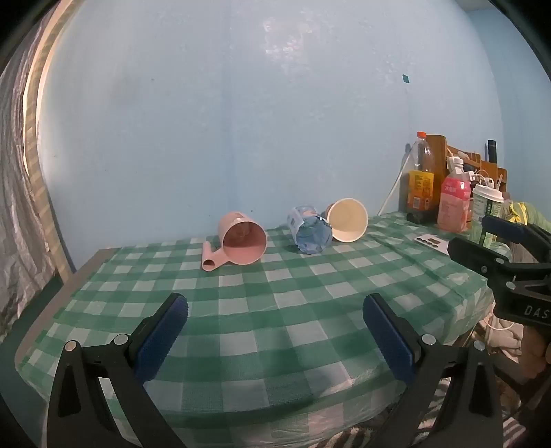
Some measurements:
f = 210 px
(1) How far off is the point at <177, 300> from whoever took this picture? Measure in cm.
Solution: 9.6
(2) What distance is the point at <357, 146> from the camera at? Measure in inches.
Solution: 19.7
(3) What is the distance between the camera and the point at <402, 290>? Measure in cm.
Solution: 24.1
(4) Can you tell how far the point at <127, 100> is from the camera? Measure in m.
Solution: 0.326
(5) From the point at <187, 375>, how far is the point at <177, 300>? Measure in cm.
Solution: 10.5
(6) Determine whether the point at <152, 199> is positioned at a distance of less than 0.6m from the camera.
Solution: Yes
